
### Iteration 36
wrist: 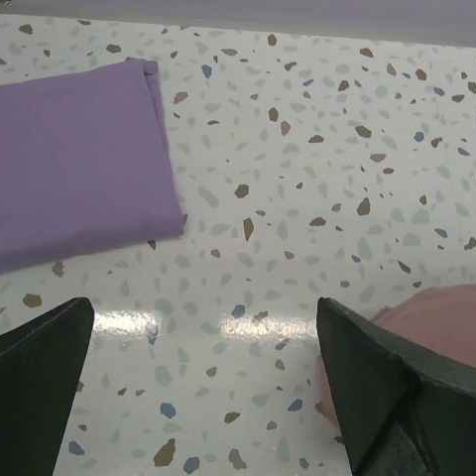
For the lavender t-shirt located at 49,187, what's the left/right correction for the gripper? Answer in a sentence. The lateral move that lines the hand up with the lavender t-shirt located at 49,187 is 16.9 cm to the left.

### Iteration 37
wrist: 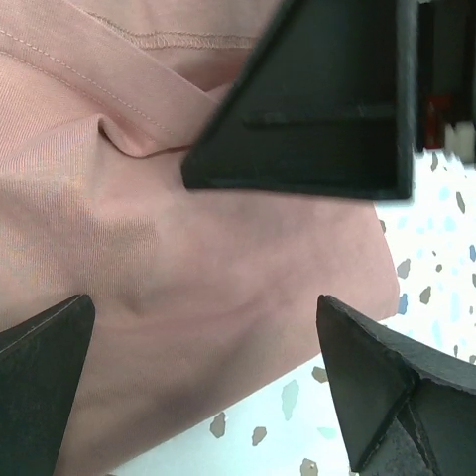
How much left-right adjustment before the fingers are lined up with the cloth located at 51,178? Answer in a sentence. I need to move sideways to line up with the cloth located at 51,178, and the move is 5.0 cm to the left.
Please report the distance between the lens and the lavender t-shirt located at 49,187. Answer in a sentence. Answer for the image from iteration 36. Measured from the camera, the lavender t-shirt located at 49,187 is 39.1 cm away.
